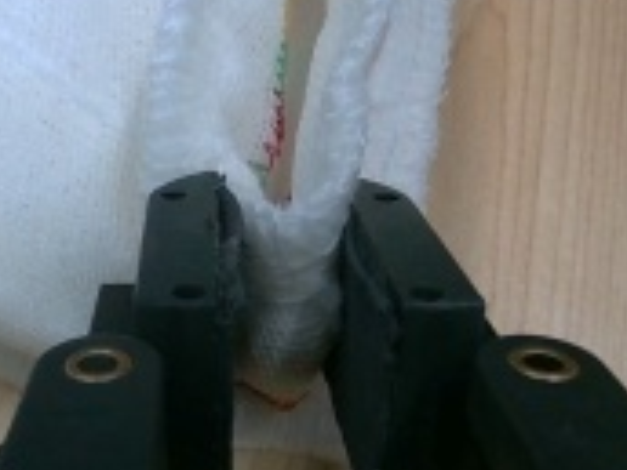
Prompt: Which object, the spot at (293, 271) or the spot at (497, 165), has more distance to the camera?
Response: The spot at (497, 165).

Prompt: farther from camera: the spot at (67, 140) or the spot at (523, 326)?
Response: The spot at (523, 326).

Prompt: Judge whether the spot at (275, 63) lies more than 20 centimetres away from the camera.
Response: No.

Prompt: Could you estimate how far the spot at (424, 122) is from the camera? Report lengths in cm.
Response: 12.9 centimetres.

Prompt: I need the actual distance from the spot at (523, 326) to the spot at (497, 165), not the on-screen one. Report lengths in cm.
Response: 2.9 centimetres.

